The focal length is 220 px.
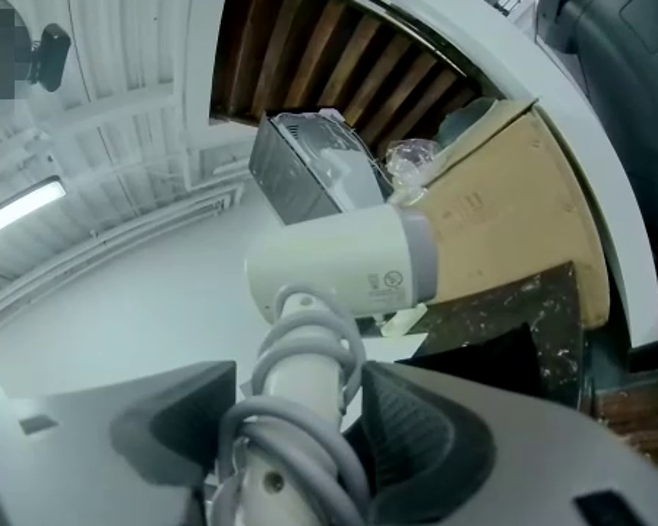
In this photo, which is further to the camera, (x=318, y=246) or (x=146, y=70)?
(x=146, y=70)

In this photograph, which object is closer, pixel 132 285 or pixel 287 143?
pixel 287 143

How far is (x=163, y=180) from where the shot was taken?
1958mm

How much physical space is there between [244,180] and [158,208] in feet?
3.873

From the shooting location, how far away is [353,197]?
1049 mm

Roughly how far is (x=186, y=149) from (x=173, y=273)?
1436mm

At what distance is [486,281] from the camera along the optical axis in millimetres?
449

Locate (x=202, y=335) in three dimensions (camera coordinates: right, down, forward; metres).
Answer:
(-1.375, 0.823, 2.133)

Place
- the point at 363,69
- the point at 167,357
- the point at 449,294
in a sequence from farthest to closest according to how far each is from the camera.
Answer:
the point at 167,357
the point at 363,69
the point at 449,294

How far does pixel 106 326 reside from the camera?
64.39 inches

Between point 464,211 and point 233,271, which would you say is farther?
point 233,271

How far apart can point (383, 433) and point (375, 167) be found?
132.0 cm

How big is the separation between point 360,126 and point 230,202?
6.313ft

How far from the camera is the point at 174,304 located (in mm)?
2092

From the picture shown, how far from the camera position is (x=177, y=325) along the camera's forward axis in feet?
6.682

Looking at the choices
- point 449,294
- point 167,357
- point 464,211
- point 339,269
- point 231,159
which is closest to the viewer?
point 339,269

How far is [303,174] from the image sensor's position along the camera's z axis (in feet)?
3.582

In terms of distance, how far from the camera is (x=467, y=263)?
0.458 metres

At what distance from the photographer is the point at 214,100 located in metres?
1.531

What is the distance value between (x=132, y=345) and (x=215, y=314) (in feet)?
3.287

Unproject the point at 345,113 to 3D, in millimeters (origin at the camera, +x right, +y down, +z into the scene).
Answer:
(202, -1465, 1921)

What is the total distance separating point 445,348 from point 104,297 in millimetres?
3016

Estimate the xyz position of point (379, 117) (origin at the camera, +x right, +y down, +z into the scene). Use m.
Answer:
(0.543, -1.445, 1.968)
